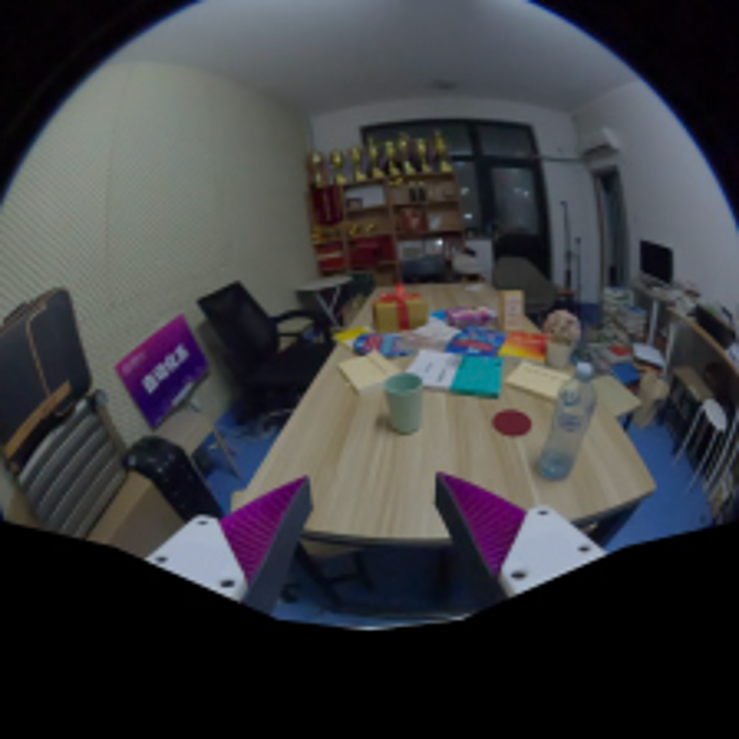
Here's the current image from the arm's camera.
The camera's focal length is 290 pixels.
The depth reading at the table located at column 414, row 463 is 20.5 inches.
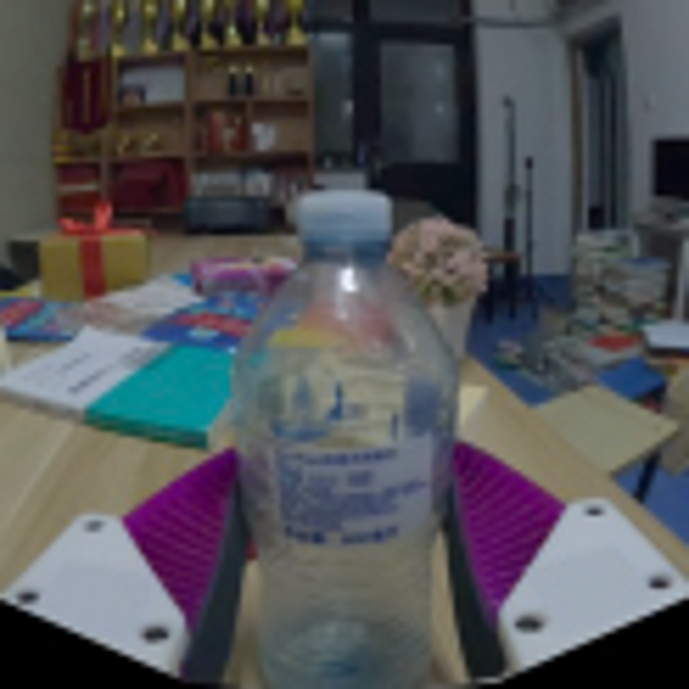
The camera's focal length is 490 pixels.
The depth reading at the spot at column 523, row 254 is 150.9 inches.
